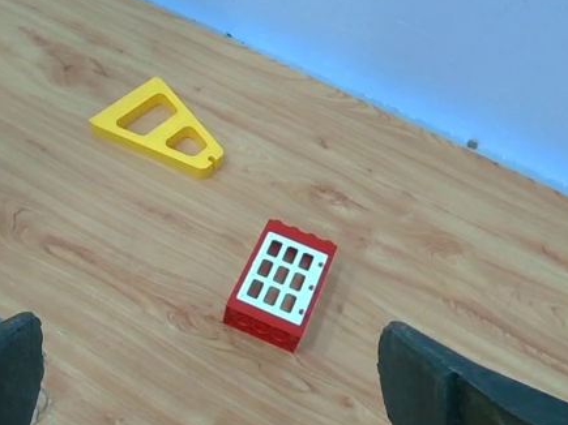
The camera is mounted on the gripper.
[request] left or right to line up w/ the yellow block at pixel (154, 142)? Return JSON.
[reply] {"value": "left"}
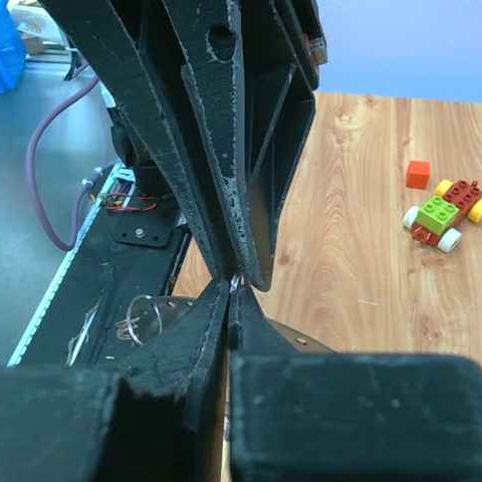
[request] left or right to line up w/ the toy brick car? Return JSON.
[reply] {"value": "right"}
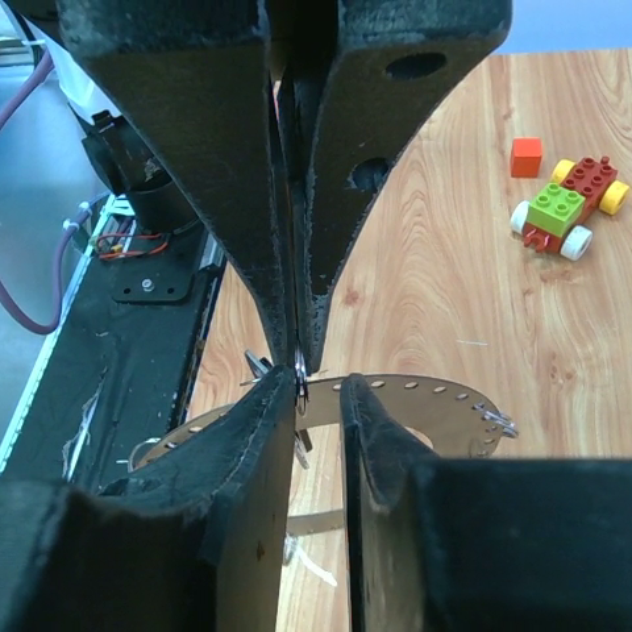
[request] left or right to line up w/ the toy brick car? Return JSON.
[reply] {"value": "right"}
